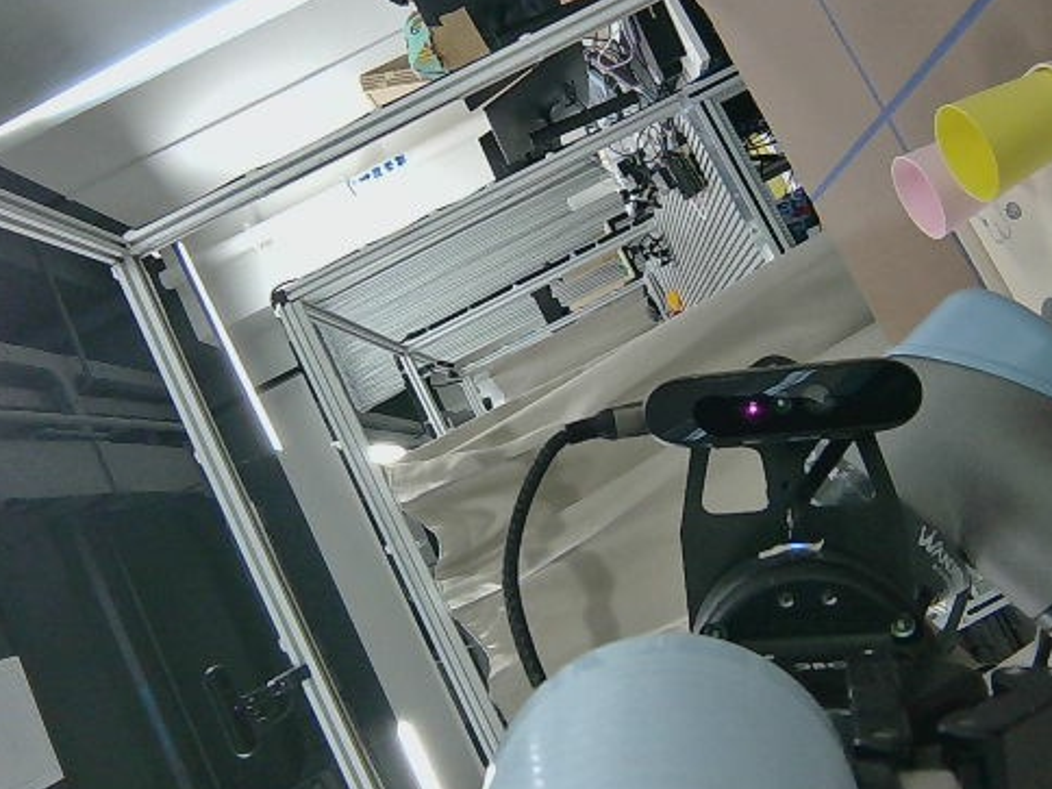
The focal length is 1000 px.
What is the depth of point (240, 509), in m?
1.387
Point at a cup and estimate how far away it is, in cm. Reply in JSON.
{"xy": [1013, 127], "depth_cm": 68.3}
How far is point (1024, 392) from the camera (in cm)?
46.6
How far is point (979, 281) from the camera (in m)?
1.017
